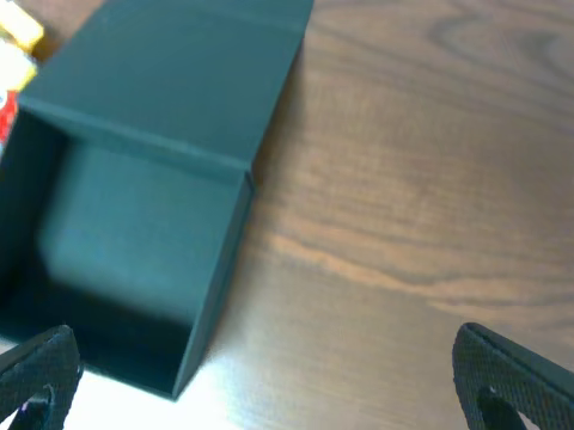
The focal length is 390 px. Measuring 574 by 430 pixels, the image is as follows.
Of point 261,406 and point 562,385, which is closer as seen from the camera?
point 562,385

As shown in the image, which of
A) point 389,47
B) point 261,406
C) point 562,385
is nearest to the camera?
point 562,385

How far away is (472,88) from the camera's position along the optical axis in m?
0.386

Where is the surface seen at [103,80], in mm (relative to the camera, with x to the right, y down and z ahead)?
(-155, -114, 316)

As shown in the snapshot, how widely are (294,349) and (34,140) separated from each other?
0.298m

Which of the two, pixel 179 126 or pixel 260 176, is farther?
pixel 260 176

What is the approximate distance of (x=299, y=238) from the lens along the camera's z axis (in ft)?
1.209

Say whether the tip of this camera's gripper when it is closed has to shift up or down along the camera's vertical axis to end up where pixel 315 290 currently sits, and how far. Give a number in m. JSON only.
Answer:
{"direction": "down", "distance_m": 0.036}

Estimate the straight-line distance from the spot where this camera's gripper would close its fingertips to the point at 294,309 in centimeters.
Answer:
27.3

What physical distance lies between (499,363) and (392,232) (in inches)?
11.72

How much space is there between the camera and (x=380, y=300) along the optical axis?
364 millimetres

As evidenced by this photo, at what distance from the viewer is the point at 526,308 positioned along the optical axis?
0.366 m

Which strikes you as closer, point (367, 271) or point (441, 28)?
point (367, 271)

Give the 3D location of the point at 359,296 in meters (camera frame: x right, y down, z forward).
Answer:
(0.066, 0.076, 0.364)

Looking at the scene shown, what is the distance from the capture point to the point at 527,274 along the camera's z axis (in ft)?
1.211

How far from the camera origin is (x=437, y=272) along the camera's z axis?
0.368 m

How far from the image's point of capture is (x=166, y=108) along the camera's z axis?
31.0 centimetres

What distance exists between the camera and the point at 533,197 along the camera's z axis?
0.376 meters

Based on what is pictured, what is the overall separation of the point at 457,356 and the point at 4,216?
1.187ft

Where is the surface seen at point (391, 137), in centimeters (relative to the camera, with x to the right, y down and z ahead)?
(10.0, -7.4, 38.0)

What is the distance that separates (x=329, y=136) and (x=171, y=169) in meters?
0.156

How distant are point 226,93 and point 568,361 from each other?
0.384m

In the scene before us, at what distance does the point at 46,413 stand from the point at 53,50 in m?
0.415

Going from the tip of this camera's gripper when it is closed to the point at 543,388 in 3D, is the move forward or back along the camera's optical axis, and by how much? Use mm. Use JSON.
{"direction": "back", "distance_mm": 27}

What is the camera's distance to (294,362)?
1.171 ft

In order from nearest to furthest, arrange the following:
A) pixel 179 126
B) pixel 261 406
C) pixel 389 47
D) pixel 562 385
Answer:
1. pixel 562 385
2. pixel 179 126
3. pixel 261 406
4. pixel 389 47

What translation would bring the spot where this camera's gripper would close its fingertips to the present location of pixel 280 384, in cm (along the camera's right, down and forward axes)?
(0.0, 12.0, 26.0)
